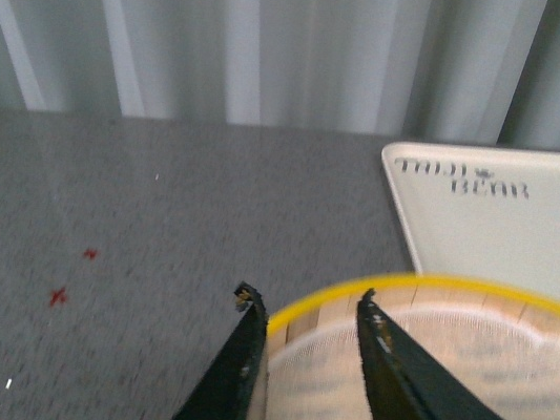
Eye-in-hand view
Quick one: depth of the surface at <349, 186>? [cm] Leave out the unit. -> 44.1
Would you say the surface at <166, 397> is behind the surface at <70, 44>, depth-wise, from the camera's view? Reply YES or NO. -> NO
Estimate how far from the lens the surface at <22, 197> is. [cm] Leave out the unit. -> 38.4
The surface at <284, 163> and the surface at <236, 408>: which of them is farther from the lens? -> surface at <284, 163>
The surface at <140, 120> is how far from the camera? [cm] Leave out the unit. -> 58.2
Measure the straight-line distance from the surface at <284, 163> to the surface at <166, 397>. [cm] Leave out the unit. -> 32.0
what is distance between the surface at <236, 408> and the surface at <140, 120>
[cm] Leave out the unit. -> 57.3
